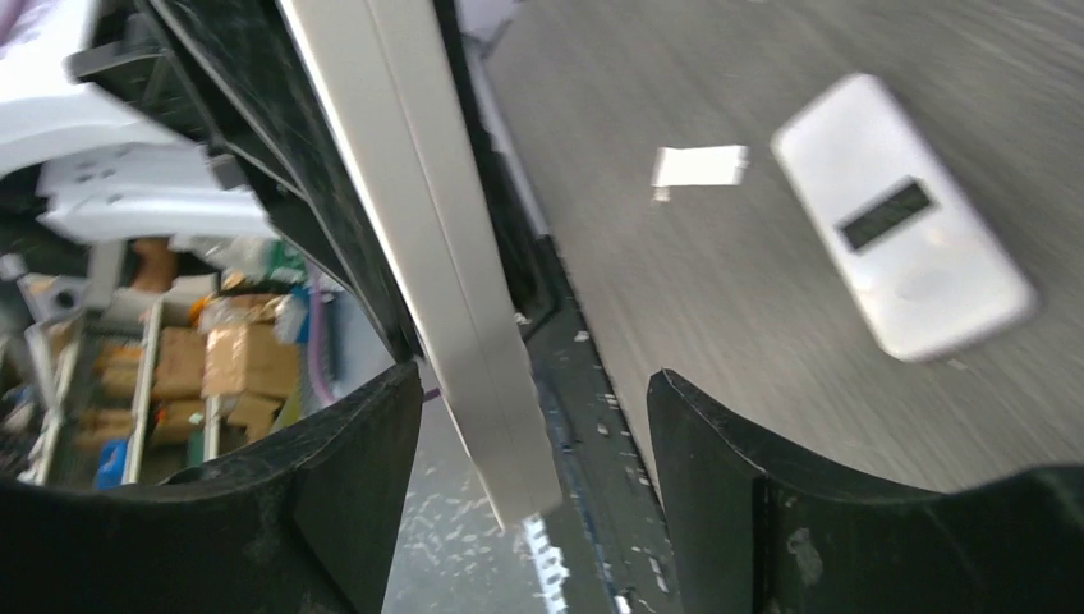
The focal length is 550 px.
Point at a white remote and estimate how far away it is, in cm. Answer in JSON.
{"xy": [938, 287], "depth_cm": 22.3}
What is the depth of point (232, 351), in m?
3.133
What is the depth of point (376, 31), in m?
0.079
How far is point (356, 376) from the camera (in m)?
0.746
